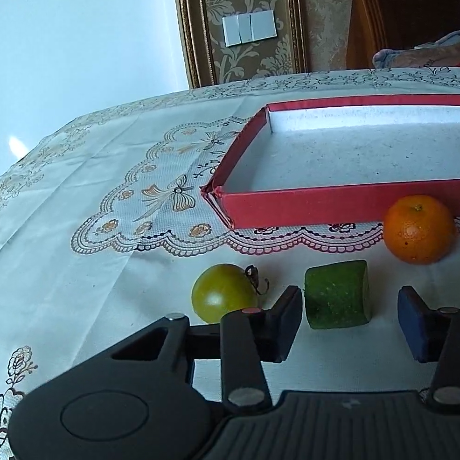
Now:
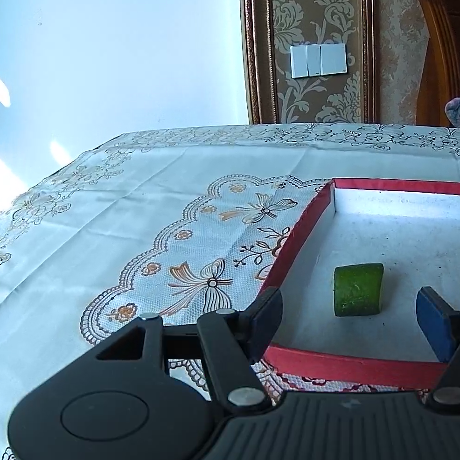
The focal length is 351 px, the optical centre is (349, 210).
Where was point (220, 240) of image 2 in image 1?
[180, 166]
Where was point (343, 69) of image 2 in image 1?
[273, 33]
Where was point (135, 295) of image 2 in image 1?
[115, 214]
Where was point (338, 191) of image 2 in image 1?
[272, 114]
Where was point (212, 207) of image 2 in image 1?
[170, 147]
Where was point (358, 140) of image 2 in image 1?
[288, 86]
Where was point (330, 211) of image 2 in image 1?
[266, 129]
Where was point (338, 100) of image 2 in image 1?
[271, 62]
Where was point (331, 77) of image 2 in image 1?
[263, 42]
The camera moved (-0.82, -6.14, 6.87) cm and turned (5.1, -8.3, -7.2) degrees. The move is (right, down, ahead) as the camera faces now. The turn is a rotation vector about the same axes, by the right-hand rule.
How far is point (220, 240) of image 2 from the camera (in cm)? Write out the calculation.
Same point in image 1: (180, 166)
Lens distortion: too large to triangulate
Depth ≈ 29.4 cm
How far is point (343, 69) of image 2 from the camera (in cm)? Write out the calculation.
Same point in image 1: (273, 33)
Lens distortion: too large to triangulate
Depth ≈ 95.8 cm
